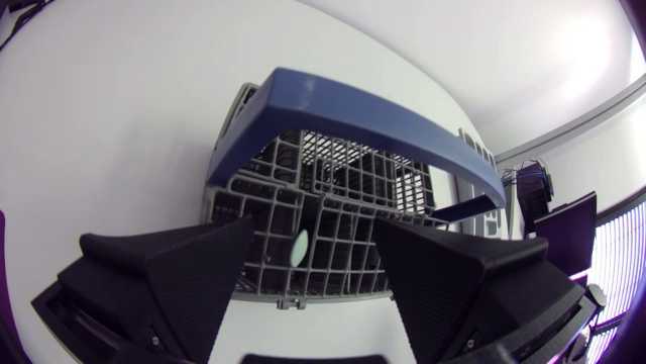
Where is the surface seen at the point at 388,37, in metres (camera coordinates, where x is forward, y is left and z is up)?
(0.560, -0.214, 0.364)

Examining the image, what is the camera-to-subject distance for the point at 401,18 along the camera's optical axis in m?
0.491

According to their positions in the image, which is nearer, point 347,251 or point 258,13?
point 347,251

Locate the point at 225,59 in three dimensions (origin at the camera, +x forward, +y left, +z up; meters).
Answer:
(0.298, 0.131, 0.158)

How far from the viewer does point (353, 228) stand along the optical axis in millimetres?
162

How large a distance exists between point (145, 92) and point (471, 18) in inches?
29.92

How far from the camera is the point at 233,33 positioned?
32.1 centimetres

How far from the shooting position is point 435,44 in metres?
0.552

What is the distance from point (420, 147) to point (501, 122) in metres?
1.218

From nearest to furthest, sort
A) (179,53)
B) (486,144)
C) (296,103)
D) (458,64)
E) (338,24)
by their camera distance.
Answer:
(296,103) → (179,53) → (338,24) → (458,64) → (486,144)

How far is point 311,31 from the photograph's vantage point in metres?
0.420

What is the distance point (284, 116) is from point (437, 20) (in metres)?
0.658

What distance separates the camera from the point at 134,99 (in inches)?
8.40

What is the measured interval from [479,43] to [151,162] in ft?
2.789

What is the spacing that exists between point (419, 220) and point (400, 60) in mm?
543

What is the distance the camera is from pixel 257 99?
0.070 m

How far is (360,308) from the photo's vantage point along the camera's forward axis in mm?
273

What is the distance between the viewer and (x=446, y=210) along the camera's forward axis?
20.1 centimetres

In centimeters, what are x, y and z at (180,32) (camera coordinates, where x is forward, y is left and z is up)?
(27.1, 21.0, 20.8)

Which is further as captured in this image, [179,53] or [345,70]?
[345,70]

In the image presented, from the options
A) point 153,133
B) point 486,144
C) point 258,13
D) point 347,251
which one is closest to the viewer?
point 347,251

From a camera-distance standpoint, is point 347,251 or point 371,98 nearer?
point 371,98

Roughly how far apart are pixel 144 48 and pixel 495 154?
1.700 meters
